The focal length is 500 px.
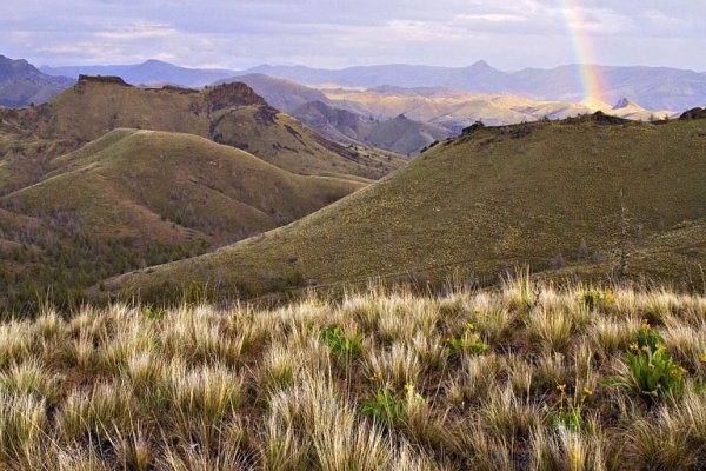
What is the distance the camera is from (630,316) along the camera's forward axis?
736 cm

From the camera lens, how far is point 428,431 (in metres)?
3.79

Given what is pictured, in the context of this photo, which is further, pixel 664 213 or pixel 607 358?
pixel 664 213

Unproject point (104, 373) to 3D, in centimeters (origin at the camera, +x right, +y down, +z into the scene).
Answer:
(-278, 155, 562)

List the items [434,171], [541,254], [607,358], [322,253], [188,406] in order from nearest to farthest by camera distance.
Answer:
[188,406] < [607,358] < [541,254] < [322,253] < [434,171]

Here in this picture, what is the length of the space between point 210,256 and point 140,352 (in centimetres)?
6382

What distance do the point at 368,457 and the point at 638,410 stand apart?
7.52 ft

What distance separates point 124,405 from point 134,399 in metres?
0.11

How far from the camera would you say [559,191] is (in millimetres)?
59625

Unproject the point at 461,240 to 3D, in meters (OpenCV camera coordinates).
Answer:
(11.86, 0.58, 54.75)

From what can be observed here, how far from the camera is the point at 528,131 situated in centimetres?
7525

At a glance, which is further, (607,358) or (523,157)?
(523,157)

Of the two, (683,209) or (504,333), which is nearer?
(504,333)

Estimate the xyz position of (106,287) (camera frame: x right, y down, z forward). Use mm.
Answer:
(-34335, 7293, 70000)

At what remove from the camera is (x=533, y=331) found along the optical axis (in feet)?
21.1

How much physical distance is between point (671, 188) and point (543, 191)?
1323cm

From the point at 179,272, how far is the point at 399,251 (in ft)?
95.0

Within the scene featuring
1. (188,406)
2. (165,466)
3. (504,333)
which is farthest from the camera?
(504,333)

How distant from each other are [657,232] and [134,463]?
178 feet

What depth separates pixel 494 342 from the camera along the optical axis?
6410 mm

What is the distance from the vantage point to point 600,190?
190 feet

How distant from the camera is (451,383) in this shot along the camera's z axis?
15.6ft

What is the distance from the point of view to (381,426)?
3.76 metres
